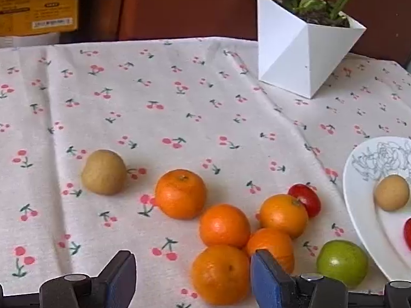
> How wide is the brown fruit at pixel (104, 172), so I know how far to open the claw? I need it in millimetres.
I'd estimate 28 millimetres.
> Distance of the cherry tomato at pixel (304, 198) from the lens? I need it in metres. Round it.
Depth: 0.27 metres.
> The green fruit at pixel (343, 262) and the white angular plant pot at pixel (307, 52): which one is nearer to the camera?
The green fruit is in front.
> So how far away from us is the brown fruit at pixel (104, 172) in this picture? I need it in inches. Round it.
About 9 inches from the camera.
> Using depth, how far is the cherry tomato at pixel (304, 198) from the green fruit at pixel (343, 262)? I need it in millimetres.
It's about 59 millimetres.
